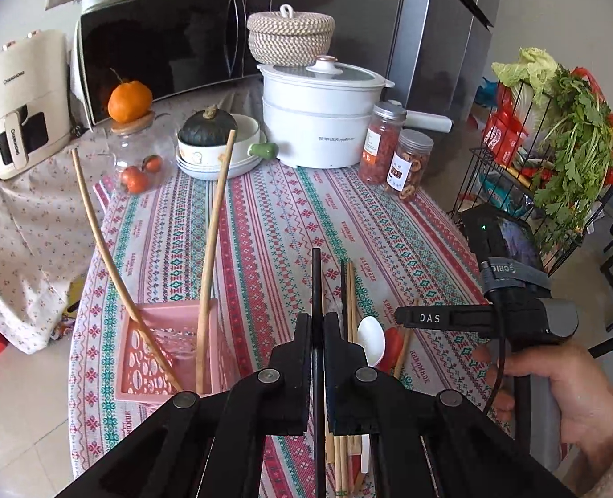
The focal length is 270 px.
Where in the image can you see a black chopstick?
[316,275]

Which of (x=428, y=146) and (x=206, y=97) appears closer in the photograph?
(x=428, y=146)

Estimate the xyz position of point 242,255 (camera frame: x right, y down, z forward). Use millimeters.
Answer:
(-84, 9, 350)

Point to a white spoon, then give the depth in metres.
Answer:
[371,336], 0.266 metres

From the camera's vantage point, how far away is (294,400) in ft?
0.233

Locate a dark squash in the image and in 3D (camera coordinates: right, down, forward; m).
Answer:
(210,138), at (-0.159, -0.181, 0.405)

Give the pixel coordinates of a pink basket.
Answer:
[165, 352]

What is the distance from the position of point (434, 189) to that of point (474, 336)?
975 millimetres

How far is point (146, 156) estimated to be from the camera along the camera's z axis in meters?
0.440

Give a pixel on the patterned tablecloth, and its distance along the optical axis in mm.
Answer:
(272,227), 389 mm

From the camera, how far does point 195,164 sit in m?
0.421

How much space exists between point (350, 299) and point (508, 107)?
1.531 ft

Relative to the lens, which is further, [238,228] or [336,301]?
[238,228]

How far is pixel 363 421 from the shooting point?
0.205 ft

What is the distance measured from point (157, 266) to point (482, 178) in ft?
2.093

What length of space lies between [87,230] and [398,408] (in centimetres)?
73.3

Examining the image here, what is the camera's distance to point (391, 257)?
14.51 inches

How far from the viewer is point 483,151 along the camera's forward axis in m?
0.451

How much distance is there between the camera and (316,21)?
0.353 m

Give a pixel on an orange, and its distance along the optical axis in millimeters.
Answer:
(130, 102), 330 millimeters

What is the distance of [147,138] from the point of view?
392 millimetres

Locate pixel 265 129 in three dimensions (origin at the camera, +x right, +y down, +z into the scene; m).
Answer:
(-0.081, -0.230, 0.489)

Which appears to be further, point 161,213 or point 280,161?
point 280,161
